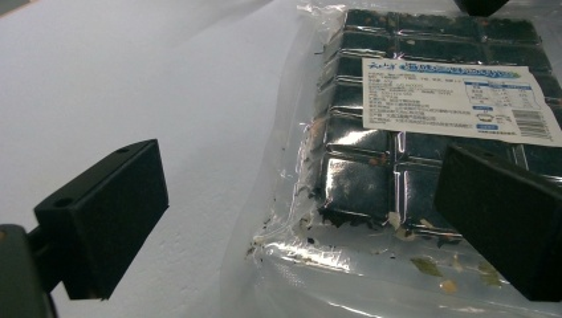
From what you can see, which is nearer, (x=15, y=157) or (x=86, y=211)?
(x=86, y=211)

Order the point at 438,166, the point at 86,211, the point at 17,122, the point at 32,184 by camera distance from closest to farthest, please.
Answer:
1. the point at 86,211
2. the point at 438,166
3. the point at 32,184
4. the point at 17,122

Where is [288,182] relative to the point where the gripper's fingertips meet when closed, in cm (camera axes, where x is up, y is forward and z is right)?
(-1.1, 5.0, -0.6)

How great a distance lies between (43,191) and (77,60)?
12.9 cm

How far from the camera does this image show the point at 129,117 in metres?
0.201

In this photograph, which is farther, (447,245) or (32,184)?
(32,184)

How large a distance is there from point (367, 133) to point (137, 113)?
15.7 centimetres

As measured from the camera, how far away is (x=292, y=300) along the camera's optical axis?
103mm

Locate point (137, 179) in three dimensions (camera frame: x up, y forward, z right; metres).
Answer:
(-0.006, 0.080, -0.040)

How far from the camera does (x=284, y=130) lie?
18.2 centimetres

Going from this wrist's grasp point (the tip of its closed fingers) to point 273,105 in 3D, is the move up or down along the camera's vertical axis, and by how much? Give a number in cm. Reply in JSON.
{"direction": "up", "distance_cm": 3.8}

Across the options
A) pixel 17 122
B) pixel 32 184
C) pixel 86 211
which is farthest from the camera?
pixel 17 122

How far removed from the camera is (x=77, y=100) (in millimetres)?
217

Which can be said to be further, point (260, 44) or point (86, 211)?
point (260, 44)

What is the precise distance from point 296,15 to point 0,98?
0.815 feet

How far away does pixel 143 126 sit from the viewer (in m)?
0.195

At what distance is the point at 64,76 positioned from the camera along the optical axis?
0.770 feet

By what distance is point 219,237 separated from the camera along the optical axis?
5.84 inches

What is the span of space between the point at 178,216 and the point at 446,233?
0.127 m

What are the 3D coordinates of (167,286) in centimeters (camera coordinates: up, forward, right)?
(-6.2, 13.8, -5.5)

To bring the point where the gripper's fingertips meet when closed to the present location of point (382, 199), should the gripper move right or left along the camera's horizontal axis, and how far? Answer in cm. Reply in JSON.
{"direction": "right", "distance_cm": 3.6}

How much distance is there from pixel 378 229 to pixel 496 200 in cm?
4.5

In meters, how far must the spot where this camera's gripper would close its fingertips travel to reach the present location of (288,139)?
0.068

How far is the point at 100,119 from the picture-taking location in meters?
0.203

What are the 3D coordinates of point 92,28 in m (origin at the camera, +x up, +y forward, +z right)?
(0.124, 0.270, -0.179)

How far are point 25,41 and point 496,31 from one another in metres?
0.388

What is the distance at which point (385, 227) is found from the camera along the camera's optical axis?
10.8 cm
